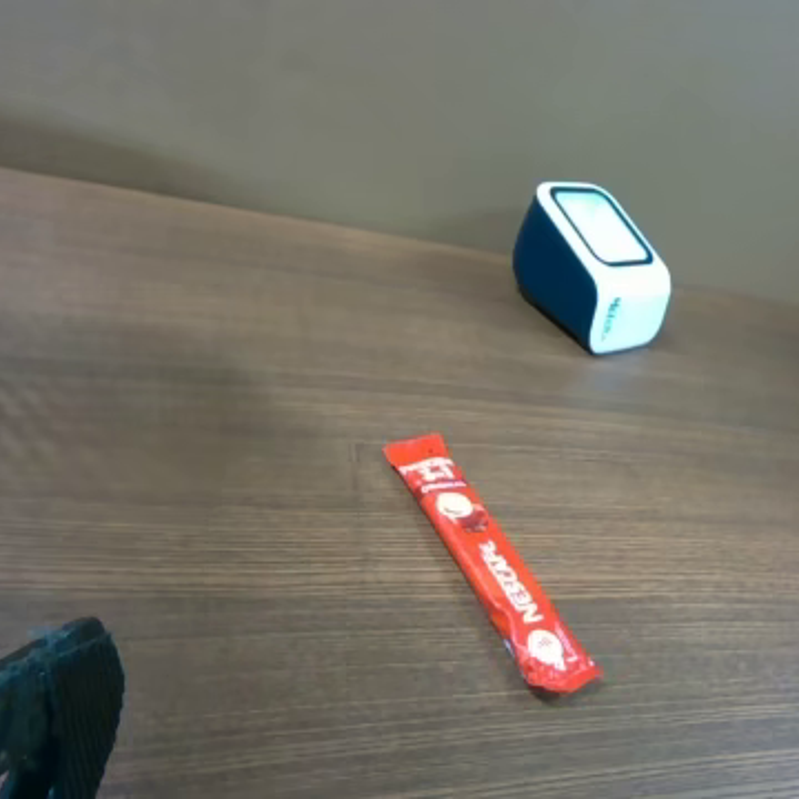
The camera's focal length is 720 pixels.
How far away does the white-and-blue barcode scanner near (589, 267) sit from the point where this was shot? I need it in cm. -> 51.6 cm
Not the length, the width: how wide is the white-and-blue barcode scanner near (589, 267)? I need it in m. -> 0.137 m
